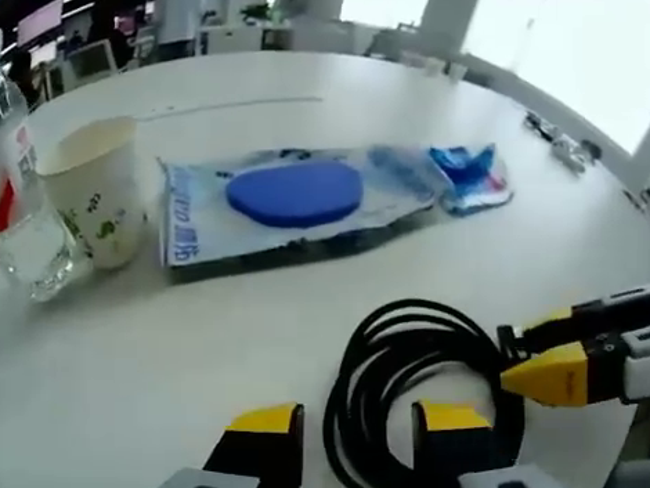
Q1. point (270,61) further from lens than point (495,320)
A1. Yes.

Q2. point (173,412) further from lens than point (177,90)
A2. No.

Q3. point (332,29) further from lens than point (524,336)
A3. Yes.

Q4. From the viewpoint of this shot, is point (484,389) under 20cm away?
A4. Yes.

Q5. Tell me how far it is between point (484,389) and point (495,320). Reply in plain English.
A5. They're about 5.5cm apart.

